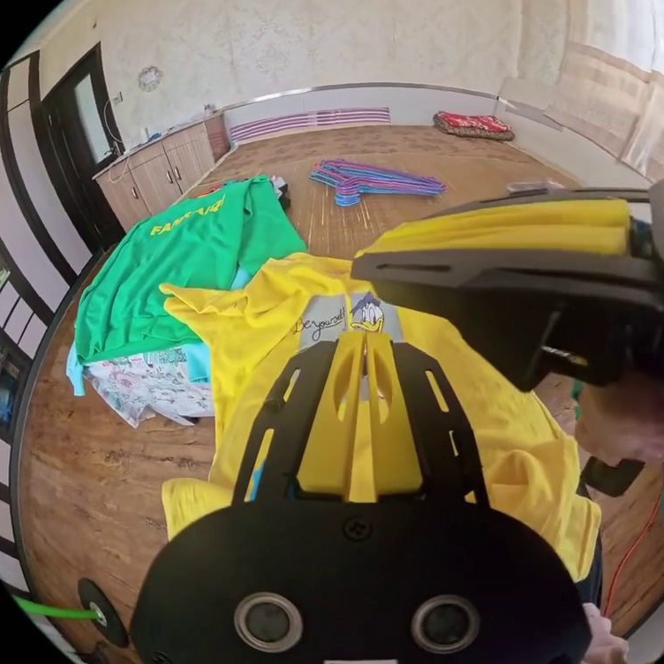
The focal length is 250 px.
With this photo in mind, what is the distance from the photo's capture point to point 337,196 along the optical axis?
2.305 ft

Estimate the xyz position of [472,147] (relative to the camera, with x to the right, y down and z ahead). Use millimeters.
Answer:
(897, -1255, 1214)

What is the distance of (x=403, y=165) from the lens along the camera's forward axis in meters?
0.959

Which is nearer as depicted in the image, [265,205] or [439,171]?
[265,205]

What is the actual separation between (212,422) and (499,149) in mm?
2364

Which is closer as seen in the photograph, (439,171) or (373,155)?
(439,171)

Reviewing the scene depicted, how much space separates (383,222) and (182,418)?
3.439 feet

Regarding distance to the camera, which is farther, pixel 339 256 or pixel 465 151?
pixel 465 151

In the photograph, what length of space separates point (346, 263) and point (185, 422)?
39.27 inches

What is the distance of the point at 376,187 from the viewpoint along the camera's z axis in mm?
729

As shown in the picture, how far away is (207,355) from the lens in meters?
0.421

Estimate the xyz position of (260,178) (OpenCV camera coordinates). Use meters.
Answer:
(-0.247, -0.498, 0.721)

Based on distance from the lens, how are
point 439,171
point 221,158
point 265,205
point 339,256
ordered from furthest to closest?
1. point 221,158
2. point 439,171
3. point 265,205
4. point 339,256

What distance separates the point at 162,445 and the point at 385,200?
137.4 centimetres

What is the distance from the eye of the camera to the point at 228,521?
1.90 inches

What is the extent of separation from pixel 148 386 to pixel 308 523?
0.744 meters

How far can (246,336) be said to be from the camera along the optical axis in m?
0.418

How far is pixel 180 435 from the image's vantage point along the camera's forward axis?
0.980 metres

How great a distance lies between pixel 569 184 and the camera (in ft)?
2.736

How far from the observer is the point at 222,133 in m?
1.653

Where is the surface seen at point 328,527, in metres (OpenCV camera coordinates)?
(-0.002, 0.044, 0.047)

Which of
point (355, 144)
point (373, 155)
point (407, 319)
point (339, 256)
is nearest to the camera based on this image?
point (407, 319)

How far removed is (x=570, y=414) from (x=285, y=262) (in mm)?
1220
